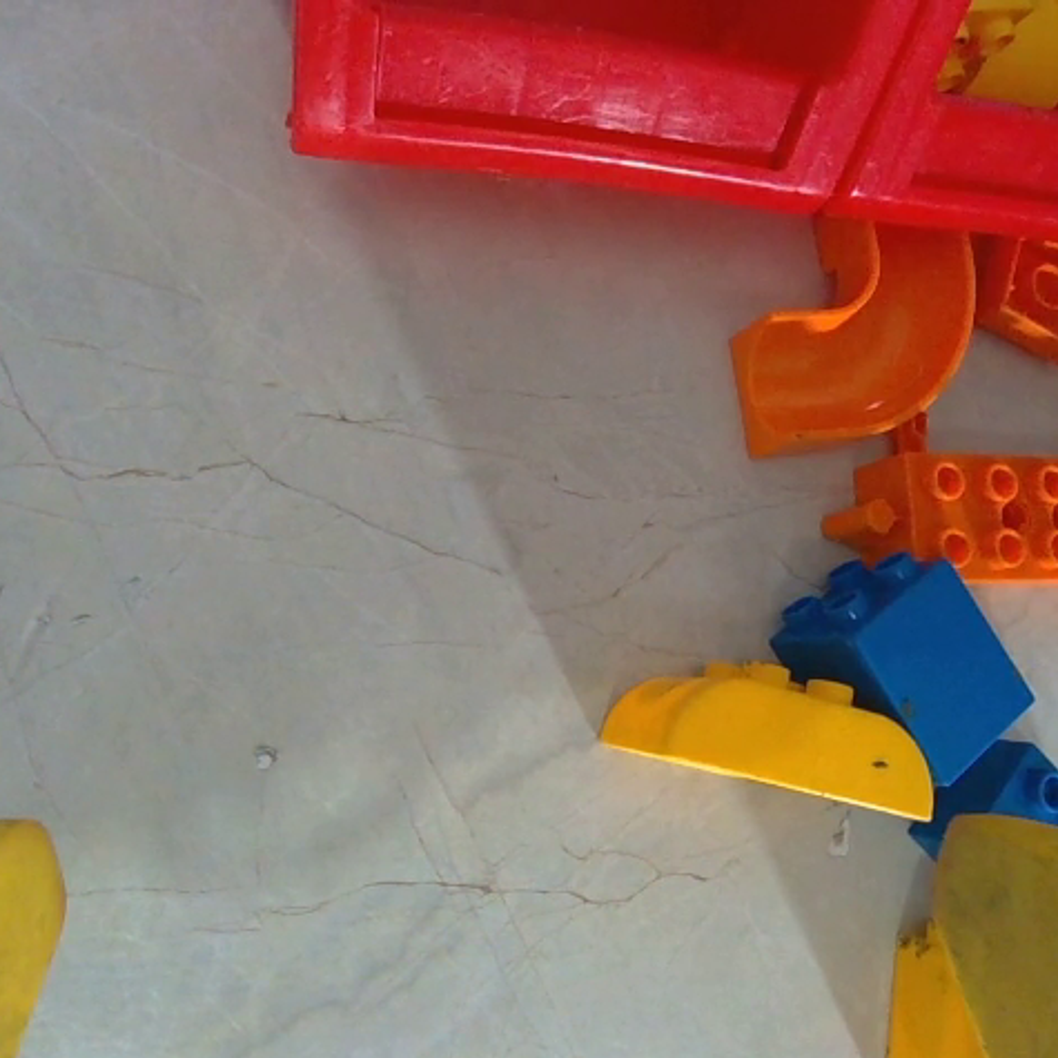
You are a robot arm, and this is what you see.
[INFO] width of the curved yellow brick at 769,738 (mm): 23
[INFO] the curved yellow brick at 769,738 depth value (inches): 6.8
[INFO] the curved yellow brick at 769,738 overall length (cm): 6.3
